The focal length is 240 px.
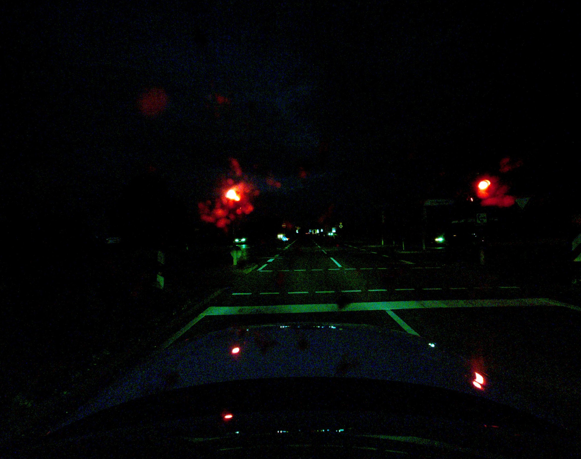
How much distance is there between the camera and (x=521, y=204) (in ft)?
32.5

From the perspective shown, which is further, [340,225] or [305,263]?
[340,225]

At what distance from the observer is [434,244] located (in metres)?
22.4

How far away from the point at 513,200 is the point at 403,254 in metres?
6.95

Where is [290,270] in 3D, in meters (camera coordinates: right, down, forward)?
(0.00, 1.67, 9.89)

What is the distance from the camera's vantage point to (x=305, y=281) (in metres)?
7.57

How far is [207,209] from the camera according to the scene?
36.1m

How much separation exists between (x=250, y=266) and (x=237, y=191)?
3.36 metres

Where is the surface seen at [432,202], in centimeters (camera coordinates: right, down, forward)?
(1048, -196, 1721)

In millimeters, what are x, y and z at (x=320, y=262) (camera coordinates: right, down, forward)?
(1554, 1684, 12309)

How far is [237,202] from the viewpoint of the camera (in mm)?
11223

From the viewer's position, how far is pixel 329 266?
10.8 meters

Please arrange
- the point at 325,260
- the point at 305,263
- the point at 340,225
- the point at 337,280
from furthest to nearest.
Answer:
the point at 340,225 > the point at 325,260 > the point at 305,263 > the point at 337,280

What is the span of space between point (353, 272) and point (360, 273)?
0.33 m

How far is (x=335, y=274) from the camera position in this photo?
855 centimetres

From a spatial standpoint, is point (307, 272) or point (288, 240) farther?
point (288, 240)

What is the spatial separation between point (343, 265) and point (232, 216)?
5.56 metres

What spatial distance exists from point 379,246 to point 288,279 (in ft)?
62.4

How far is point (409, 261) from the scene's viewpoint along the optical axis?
11806 mm

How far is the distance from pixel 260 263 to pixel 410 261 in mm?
7788

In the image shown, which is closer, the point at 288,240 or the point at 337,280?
the point at 337,280

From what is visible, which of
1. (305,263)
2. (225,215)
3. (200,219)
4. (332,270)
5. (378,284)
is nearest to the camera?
(378,284)

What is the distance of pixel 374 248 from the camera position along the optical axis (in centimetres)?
2240
